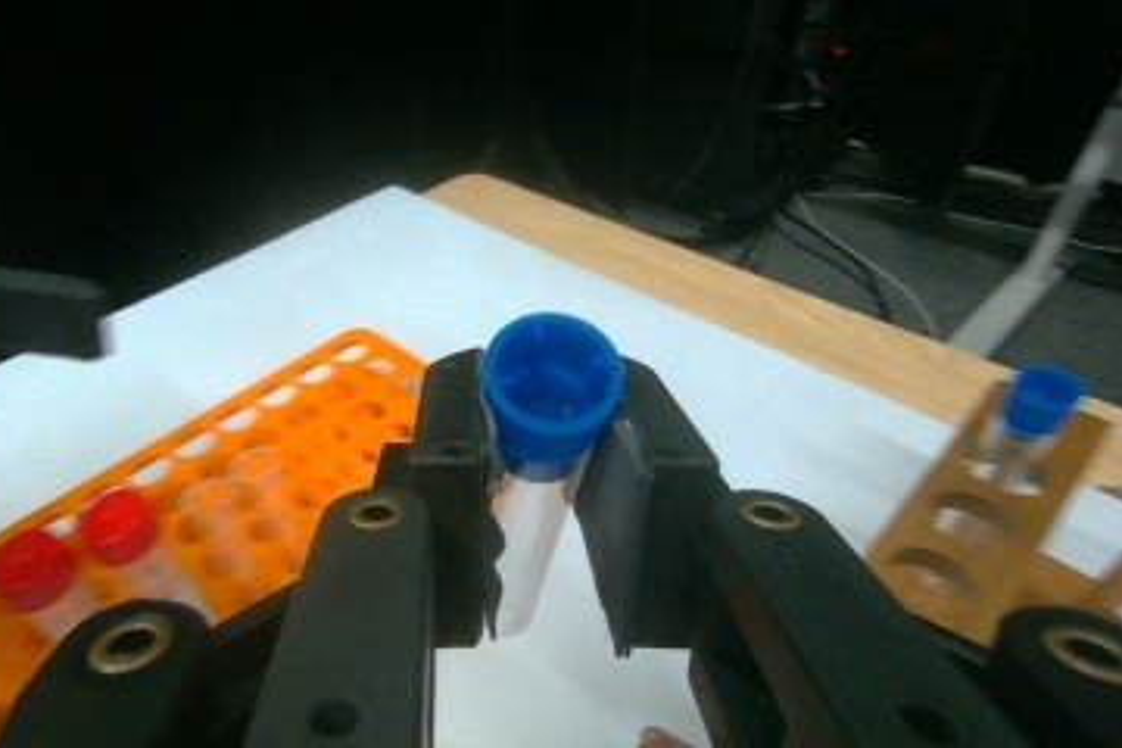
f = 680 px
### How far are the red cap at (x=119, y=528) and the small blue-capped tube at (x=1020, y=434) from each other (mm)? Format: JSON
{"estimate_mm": 260}

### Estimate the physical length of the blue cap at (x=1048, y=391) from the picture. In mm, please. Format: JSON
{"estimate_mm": 21}

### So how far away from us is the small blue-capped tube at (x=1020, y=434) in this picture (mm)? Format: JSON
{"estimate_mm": 199}

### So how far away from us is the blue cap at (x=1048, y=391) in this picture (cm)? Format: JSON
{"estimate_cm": 19.2}

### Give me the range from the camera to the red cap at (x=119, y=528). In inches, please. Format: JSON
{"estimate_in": 7.3}

